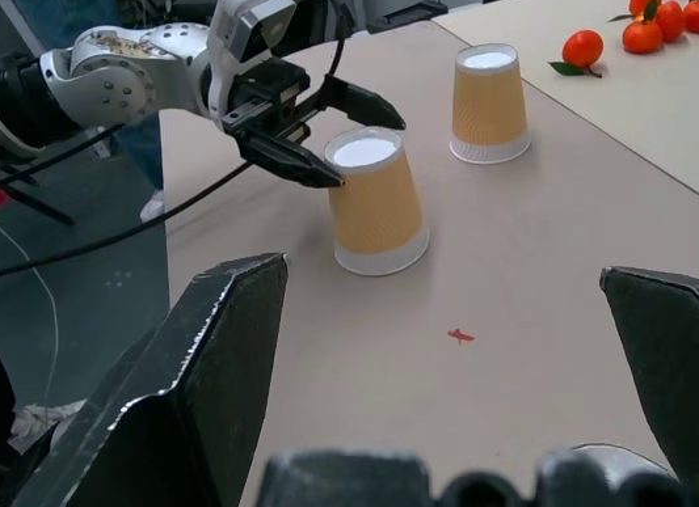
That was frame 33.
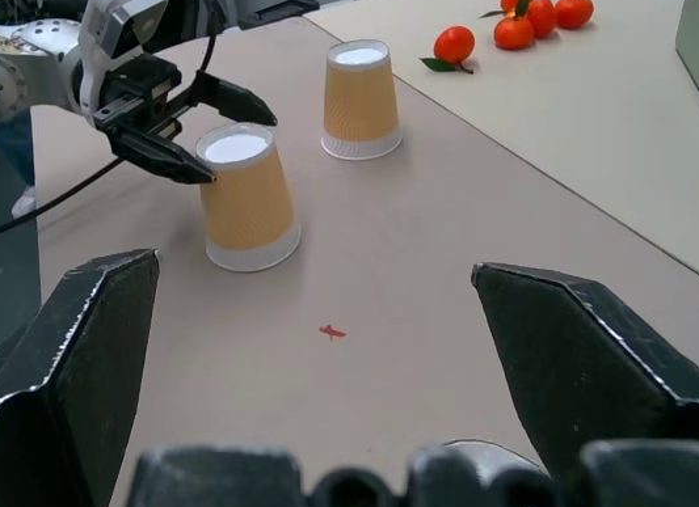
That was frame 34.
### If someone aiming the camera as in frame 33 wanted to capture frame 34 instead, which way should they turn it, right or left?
right

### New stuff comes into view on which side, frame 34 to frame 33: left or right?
left

